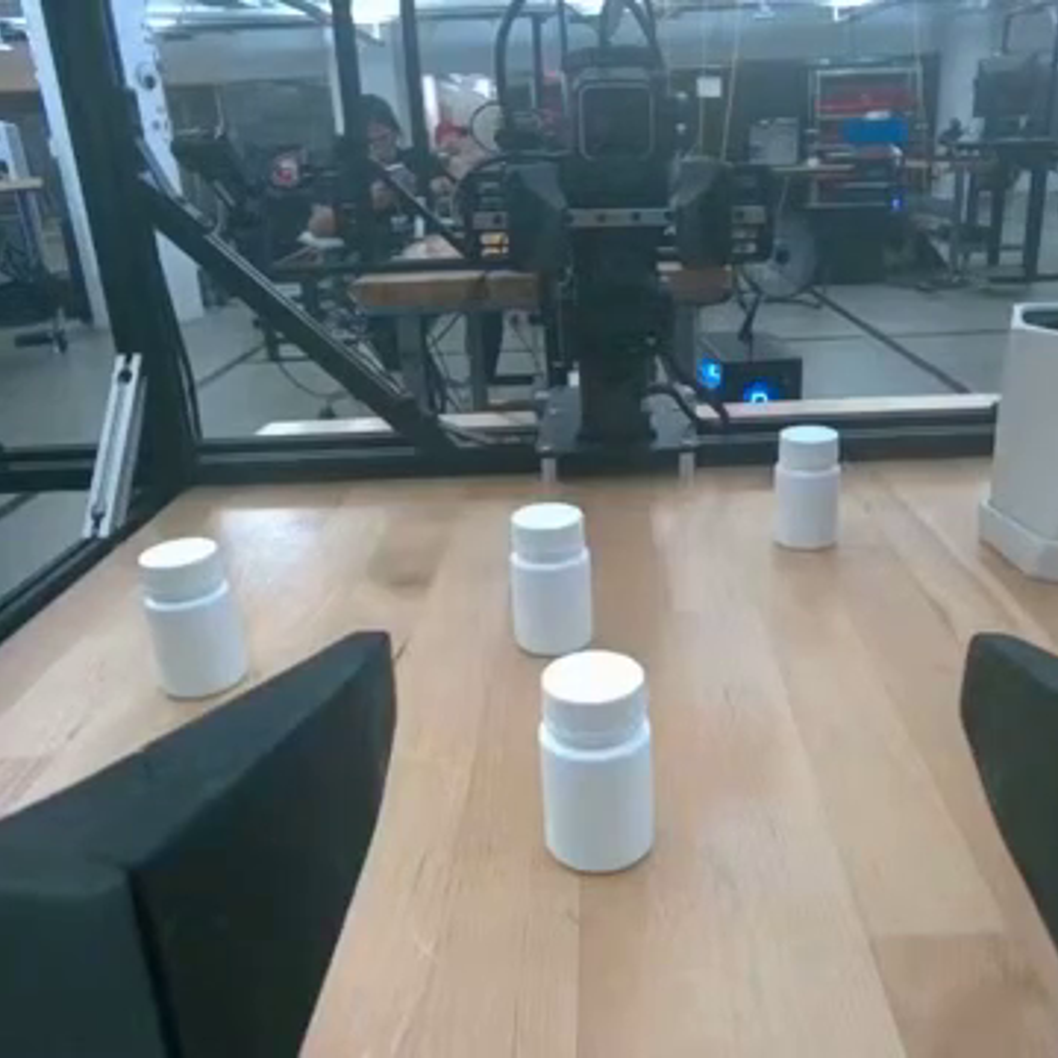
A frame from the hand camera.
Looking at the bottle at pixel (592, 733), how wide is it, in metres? Maybe 0.038 m.
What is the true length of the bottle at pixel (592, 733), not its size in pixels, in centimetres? About 7.7 cm.
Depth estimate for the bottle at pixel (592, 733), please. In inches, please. 12.7 in or so.
